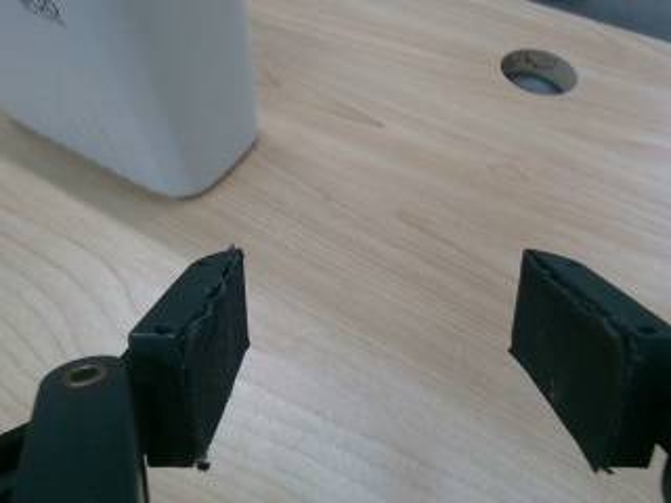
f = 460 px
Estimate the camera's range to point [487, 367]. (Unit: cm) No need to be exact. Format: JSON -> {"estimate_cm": 18}
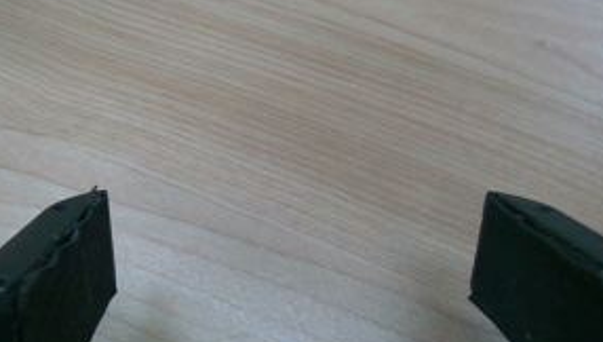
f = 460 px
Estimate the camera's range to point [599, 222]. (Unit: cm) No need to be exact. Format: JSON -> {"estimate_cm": 13}
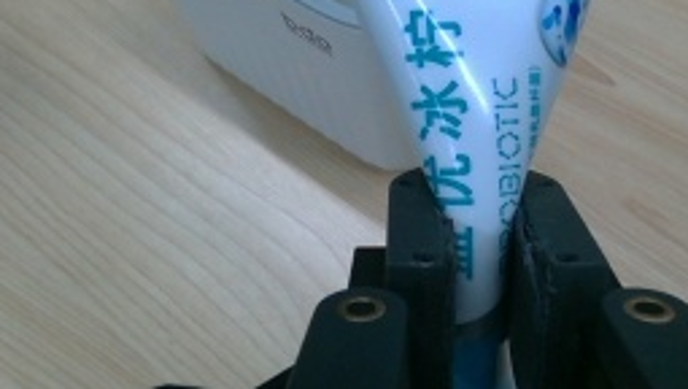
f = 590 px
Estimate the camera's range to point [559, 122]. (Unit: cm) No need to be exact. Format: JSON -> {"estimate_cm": 27}
